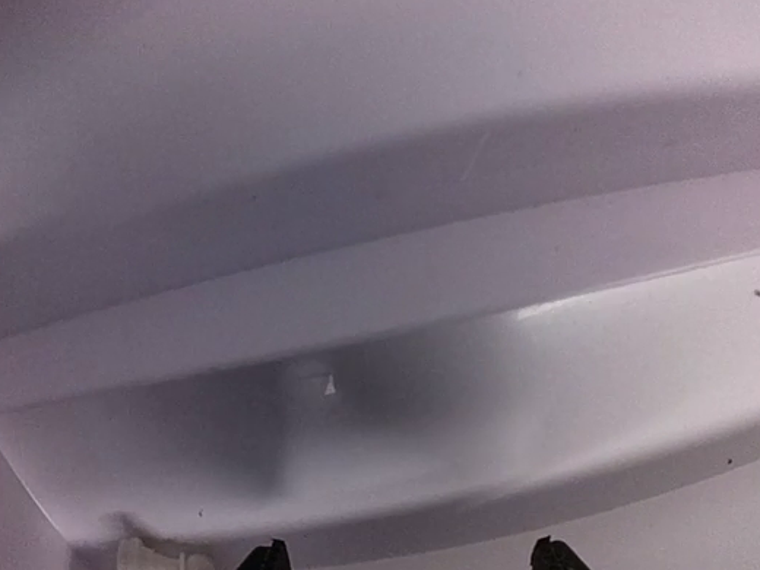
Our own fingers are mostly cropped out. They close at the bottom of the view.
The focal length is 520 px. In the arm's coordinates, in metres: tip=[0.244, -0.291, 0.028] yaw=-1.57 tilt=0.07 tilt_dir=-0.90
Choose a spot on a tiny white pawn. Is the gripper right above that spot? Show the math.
Tiny white pawn: at (143, 567)
Spot straight below the gripper: (404, 505)
Gap right in the picture ≈ -0.071 m
Gap up in the picture ≈ -0.023 m
Picture right, in the arm's axes = (cos(yaw), sin(yaw)) = (cos(-1.57), sin(-1.57)) = (0.001, -1.000)
Picture up, in the arm's axes = (-sin(yaw), cos(yaw)) = (1.000, 0.001)
Move = gap right × picture right + gap up × picture up = -0.071 × (0.001, -1.000) + (-0.023) × (1.000, 0.001) = (-0.023, 0.071) m
New position = tip + move = (0.244, -0.291) + (-0.023, 0.071) = (0.221, -0.220) m
Distance to move = √((-0.023)² + 0.071²) = 0.075 m
Lined up (within 0.02 m)? 0.075 ≥ 0.02, so no
